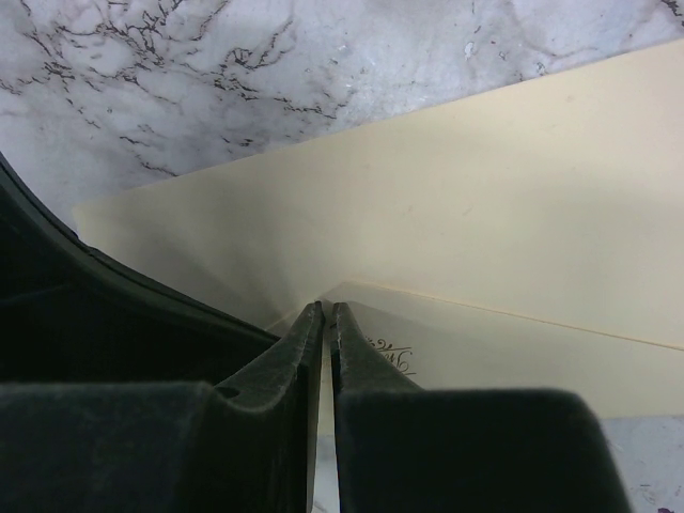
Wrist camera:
the depth at the spot at (306, 265) (mm)? Roughly is fine.
Answer:
154
depth of the spot at (632, 144) relative to the spot at (76, 344), how much more
(in mm) Roughly is fine.
Answer:
23
how far is the spot at (306, 265) from the spot at (632, 144) in real life
(in mm) Roughly is fine.
Answer:
110
Quick one: the spot at (637, 355) or the spot at (90, 331), which is farther out from the camera?
Answer:
spot at (637, 355)
Depth reading at the spot at (548, 87) (mm)? Roughly is fine.
Answer:
125
Compute the depth of the spot at (557, 170) in camera coordinates. (in mm) Roughly is fine.
Answer:
128
What is the direct line distance between the spot at (637, 355) and the spot at (557, 170) (mm)? Roughly is fine.
Answer:
65
